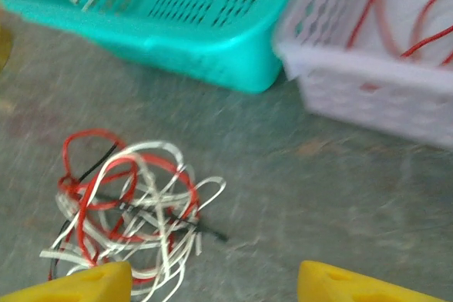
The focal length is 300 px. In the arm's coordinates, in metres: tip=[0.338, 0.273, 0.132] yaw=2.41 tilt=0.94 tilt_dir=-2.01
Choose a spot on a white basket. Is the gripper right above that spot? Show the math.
White basket: pixel (412, 103)
Where the gripper would land: (283, 288)
Gap right in the image ≈ 0.084 m
Gap up in the image ≈ 0.082 m
Image right, in the arm's axes = (cos(yaw), sin(yaw)) = (cos(2.41), sin(2.41)) = (-0.744, 0.668)
Image up, in the arm's axes = (-sin(yaw), cos(yaw)) = (-0.668, -0.744)
Move = gap right × image right + gap up × image up = 0.084 × (-0.744, 0.668) + 0.082 × (-0.668, -0.744) = (-0.117, -0.005) m
Goal = tip + move = (0.338, 0.273) + (-0.117, -0.005) = (0.221, 0.268) m
Distance to move = √((-0.117)² + (-0.005)²) = 0.117 m
Lined up (within 0.02 m)? 0.117 ≥ 0.02, so no
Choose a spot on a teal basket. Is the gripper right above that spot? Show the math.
Teal basket: pixel (205, 30)
Where the gripper would land: (283, 288)
Gap right in the image ≈ -0.006 m
Gap up in the image ≈ 0.112 m
Image right, in the arm's axes = (cos(yaw), sin(yaw)) = (cos(2.41), sin(2.41)) = (-0.744, 0.668)
Image up, in the arm's axes = (-sin(yaw), cos(yaw)) = (-0.668, -0.744)
Move = gap right × image right + gap up × image up = -0.006 × (-0.744, 0.668) + 0.112 × (-0.668, -0.744) = (-0.070, -0.087) m
Goal = tip + move = (0.338, 0.273) + (-0.070, -0.087) = (0.268, 0.186) m
Distance to move = √((-0.070)² + (-0.087)²) = 0.112 m
Lined up (within 0.02 m)? 0.112 ≥ 0.02, so no
